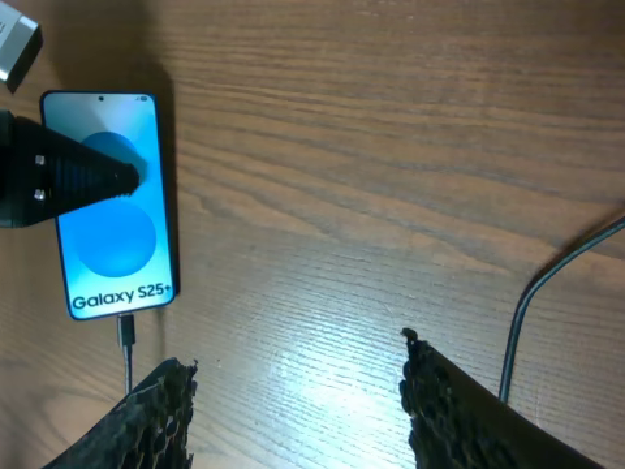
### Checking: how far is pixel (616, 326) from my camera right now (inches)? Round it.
About 9 in.

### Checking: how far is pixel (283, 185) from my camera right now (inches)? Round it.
About 11 in.

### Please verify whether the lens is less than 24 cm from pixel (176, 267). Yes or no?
No.

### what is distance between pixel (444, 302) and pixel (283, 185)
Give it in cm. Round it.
About 13 cm.

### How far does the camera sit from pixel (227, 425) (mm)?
About 317 mm.

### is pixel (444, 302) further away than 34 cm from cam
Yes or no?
No.

